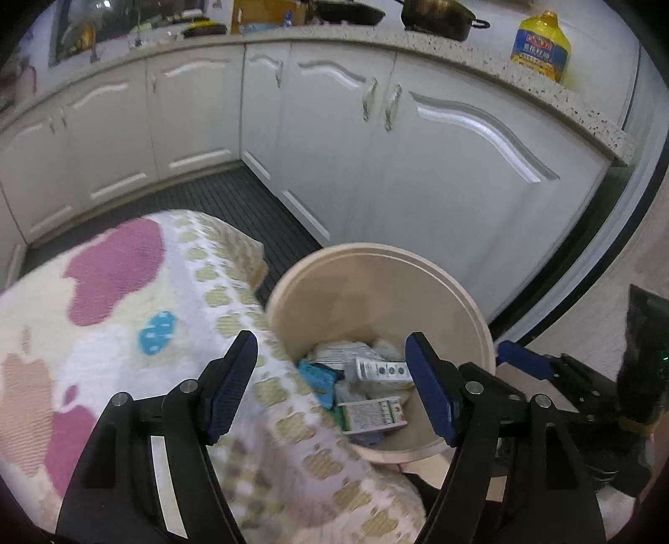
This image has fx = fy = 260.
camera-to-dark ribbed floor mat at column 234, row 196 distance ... 43 inches
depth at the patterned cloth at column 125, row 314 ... 6 inches
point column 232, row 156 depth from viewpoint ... 48 inches
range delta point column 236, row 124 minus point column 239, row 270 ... 35 inches
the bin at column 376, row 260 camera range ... 14 inches
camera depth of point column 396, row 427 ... 13 inches
